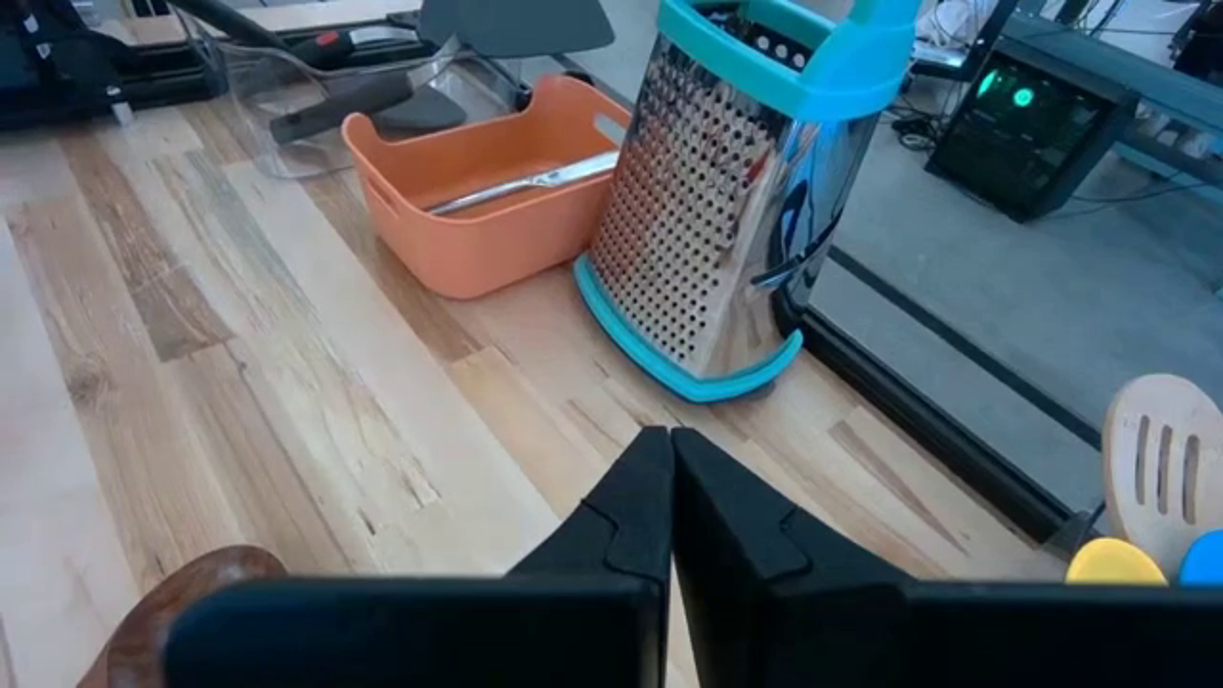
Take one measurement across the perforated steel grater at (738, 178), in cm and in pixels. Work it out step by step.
True size ≈ 12.7 cm
Edge pixels: (626, 142), (840, 212)
Apparent size = √((840 - 626)² + (212 - 142)²) = 225 px
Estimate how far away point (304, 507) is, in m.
0.314
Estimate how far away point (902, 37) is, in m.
0.261
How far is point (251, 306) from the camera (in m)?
0.397
